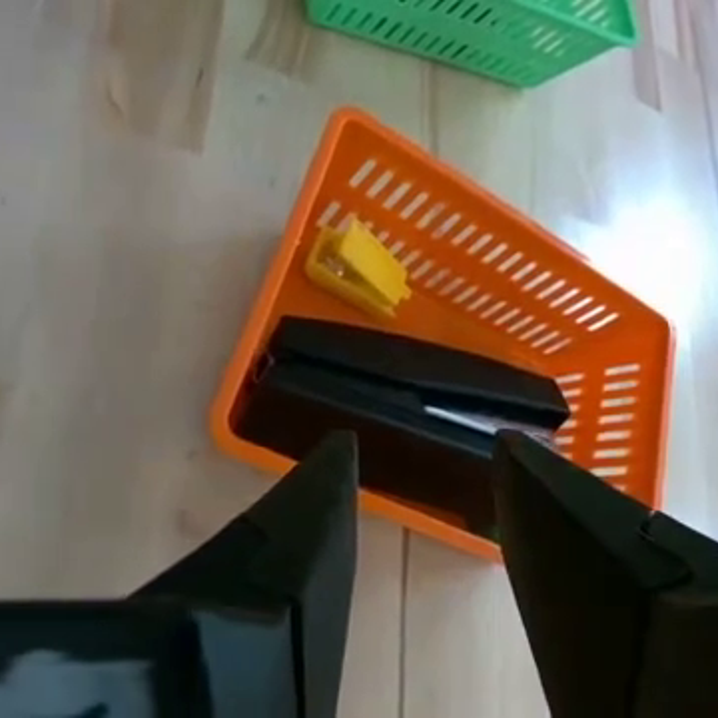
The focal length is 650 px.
- Imagine wiping the image blank with a sideways stroke beginning at the left border. Does the orange bin at pixel (619, 350) vanish ahead of the centre point?
- No
- To drag the orange bin at pixel (619, 350) toward the centre of the photo, which way should it be pulled, left or right?
- Left
